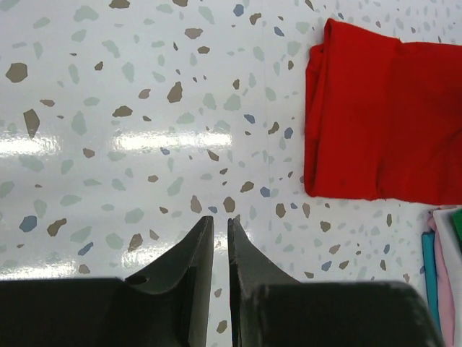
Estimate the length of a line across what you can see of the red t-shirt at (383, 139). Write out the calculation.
True size ~ 23.7 cm
Opposite edges: (382, 198), (385, 36)
Size in the image = sqrt((385 - 382)**2 + (198 - 36)**2) = 162 px
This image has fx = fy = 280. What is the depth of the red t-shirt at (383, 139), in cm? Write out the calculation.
Distance = focal length * true size / size in the image = 280 * 23.7 / 162 = 41.0 cm
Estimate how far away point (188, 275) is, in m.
0.077
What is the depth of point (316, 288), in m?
0.033
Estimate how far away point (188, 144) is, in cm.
30.9
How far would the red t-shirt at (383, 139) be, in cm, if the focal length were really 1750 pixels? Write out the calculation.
Distance = focal length * true size / size in the image = 1750 * 23.7 / 162 = 256.0 cm
